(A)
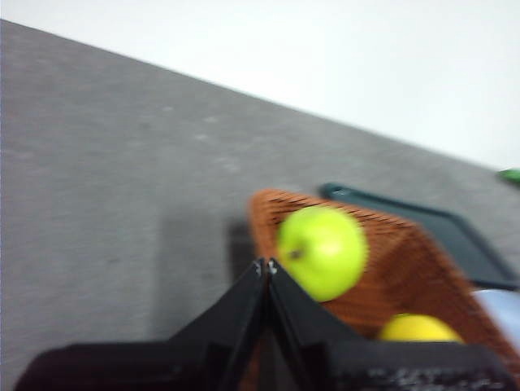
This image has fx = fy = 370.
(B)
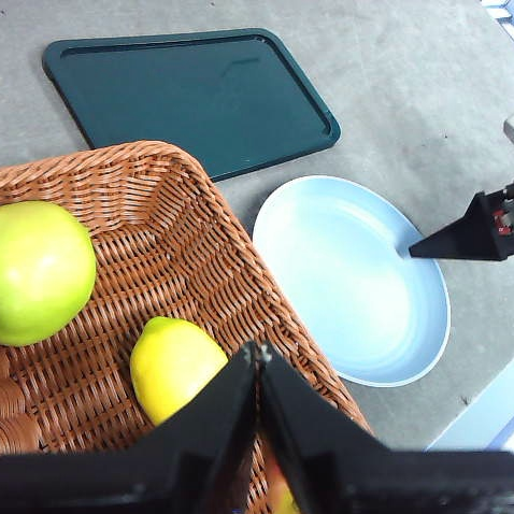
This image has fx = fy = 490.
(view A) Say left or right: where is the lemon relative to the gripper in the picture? Right
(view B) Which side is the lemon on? Left
